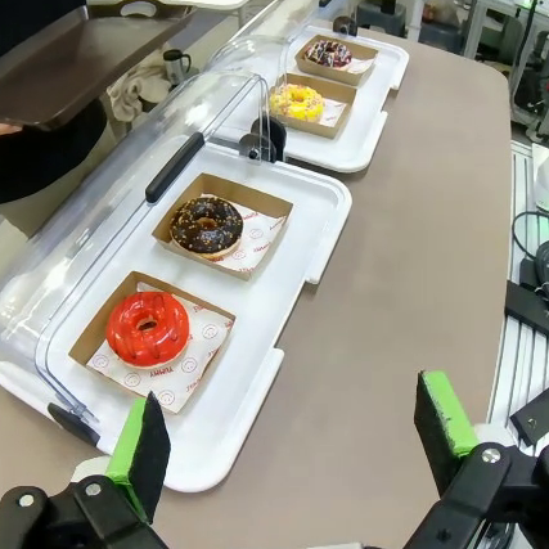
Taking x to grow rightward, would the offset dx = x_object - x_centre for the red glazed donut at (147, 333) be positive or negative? negative
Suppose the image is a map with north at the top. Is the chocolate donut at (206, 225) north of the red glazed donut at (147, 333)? yes
